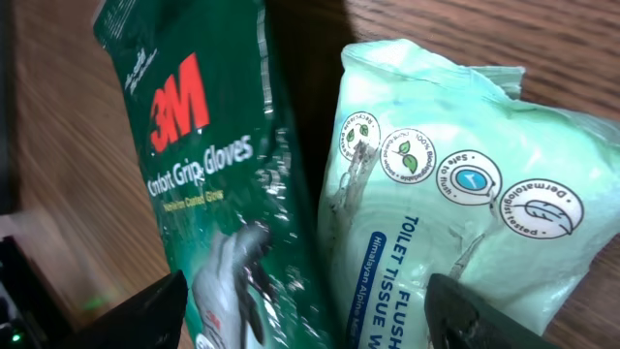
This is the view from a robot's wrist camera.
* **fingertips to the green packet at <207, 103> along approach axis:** 43 mm
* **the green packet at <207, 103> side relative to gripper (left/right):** left
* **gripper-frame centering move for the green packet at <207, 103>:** 37 mm to the left and 47 mm up
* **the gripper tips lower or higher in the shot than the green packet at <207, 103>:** lower
